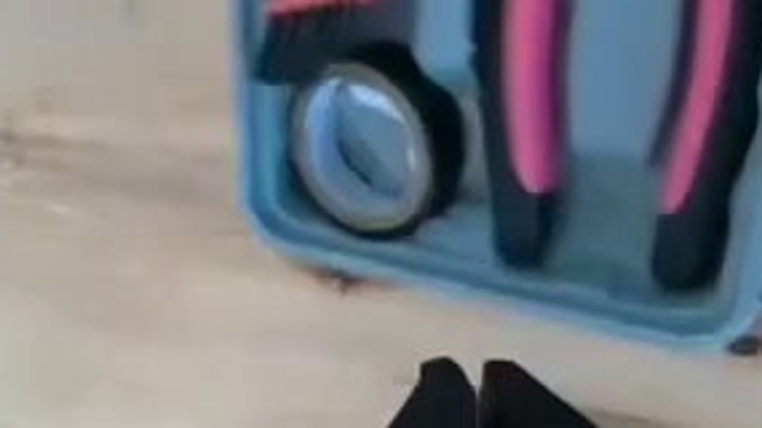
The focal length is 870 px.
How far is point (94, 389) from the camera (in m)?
0.31
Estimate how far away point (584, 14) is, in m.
0.18
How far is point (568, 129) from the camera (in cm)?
18.9
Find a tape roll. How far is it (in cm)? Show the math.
Pixel: (375, 116)
Edges: (316, 78), (441, 210)
Size in pixels = √((441 - 316)² + (210 - 78)²) = 182 px
True size ≈ 4.2 cm
Depth = focal length · true size / size in pixels = 870 · 4.2 / 182 = 20.1 cm
